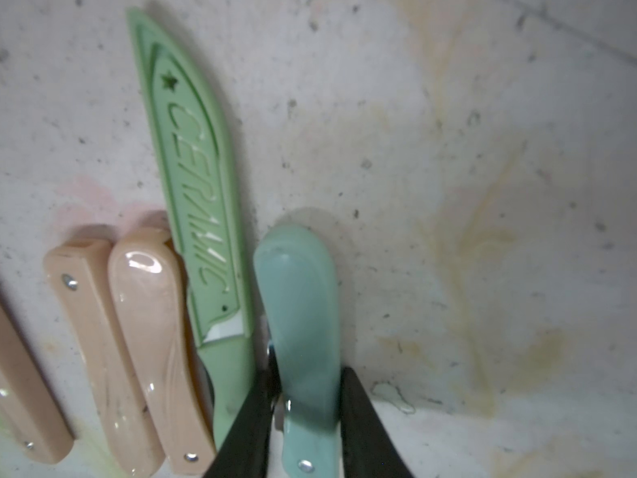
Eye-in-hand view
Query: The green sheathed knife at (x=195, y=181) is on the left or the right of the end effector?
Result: left
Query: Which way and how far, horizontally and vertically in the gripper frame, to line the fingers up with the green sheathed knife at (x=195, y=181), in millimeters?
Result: left: 29 mm; up: 67 mm
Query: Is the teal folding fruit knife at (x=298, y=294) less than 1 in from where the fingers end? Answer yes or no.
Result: no
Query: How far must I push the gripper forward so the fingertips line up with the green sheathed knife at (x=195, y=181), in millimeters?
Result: 7 mm
